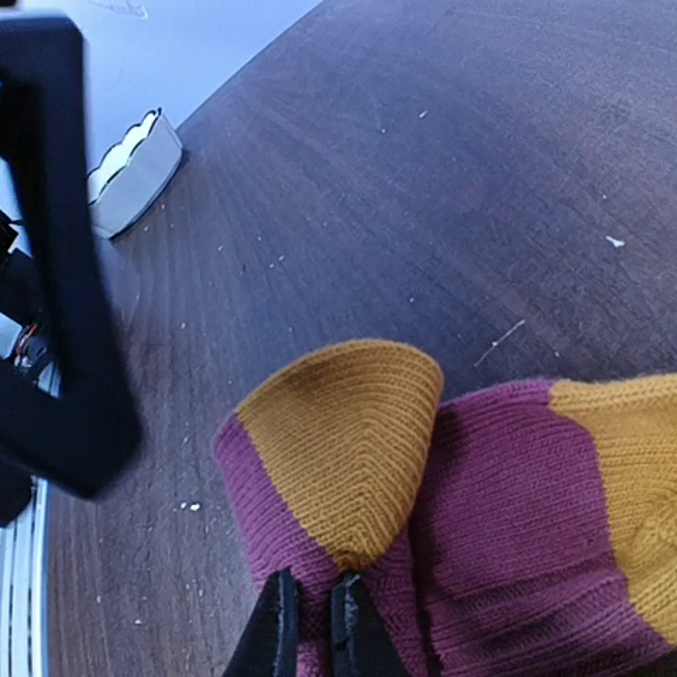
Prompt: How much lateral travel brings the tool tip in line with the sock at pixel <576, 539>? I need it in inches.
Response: 1.9 inches right, more or less.

